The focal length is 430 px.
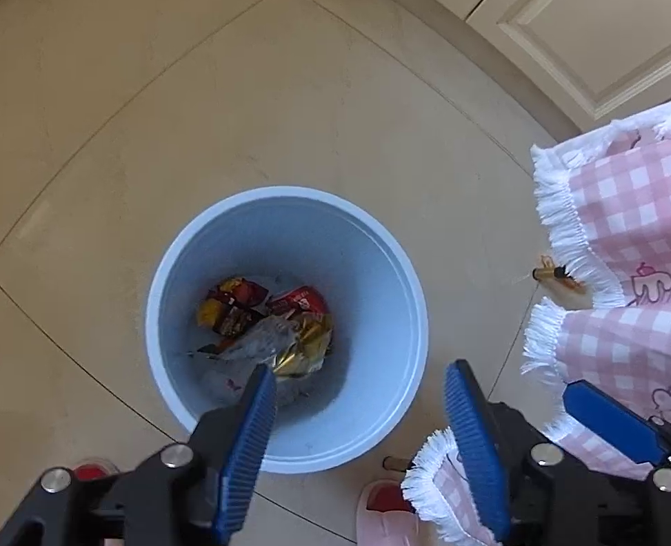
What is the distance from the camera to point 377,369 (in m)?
0.429

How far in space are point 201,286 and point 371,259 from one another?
201 mm

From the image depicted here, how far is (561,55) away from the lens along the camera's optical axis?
687 mm

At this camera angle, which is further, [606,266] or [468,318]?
[468,318]

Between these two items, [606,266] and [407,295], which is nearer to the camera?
[606,266]

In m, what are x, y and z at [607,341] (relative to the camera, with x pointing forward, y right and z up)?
(0.201, 0.151, -0.039)

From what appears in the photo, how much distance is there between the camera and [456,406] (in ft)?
0.351

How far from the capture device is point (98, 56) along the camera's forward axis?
58.3cm

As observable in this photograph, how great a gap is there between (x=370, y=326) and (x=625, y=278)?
27.5cm

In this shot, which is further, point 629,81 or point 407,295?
point 629,81

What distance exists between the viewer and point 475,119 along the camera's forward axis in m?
0.804

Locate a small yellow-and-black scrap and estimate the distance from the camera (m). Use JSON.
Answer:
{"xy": [552, 278], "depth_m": 0.743}

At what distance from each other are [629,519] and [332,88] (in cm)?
75.6

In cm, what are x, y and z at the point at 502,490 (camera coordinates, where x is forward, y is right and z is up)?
(6.8, 3.1, -4.1)

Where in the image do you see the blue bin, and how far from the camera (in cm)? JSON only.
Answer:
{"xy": [287, 330], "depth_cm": 53.2}

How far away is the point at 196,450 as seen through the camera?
0.082 m

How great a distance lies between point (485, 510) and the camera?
0.240 feet

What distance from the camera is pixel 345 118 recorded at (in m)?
0.702

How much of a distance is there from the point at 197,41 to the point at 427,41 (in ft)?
1.600

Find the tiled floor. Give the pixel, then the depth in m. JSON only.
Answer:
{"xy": [94, 164], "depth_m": 0.551}
